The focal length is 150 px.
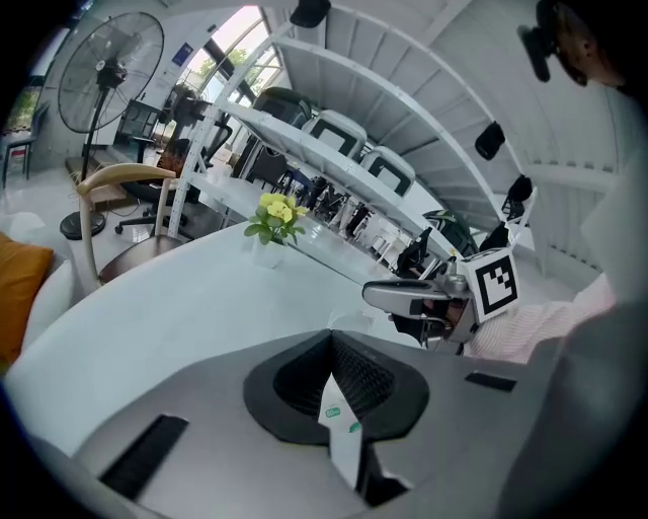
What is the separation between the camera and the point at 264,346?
0.075 m

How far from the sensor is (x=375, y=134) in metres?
0.882

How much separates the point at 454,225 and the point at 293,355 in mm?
1105

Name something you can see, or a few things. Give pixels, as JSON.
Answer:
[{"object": "wet wipes pack", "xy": [345, 445]}, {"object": "fan", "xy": [109, 76]}]

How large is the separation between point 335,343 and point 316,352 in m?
0.018

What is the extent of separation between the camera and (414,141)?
69.7 centimetres

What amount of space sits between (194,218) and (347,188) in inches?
56.20

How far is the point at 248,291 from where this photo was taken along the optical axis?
0.787 ft

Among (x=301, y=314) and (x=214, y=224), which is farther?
(x=214, y=224)

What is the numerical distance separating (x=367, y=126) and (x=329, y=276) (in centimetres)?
105.3

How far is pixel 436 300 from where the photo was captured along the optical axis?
0.510ft

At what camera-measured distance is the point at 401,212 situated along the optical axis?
0.628 meters

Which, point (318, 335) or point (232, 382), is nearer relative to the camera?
point (232, 382)

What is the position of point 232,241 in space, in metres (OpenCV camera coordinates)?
(-0.226, -0.036, 0.329)

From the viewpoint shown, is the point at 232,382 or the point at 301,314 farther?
the point at 301,314

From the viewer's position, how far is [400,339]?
37.5 cm

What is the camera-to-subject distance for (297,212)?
12.30 inches

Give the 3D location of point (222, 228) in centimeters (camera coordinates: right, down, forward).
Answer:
(-95.7, -25.8, 122.0)
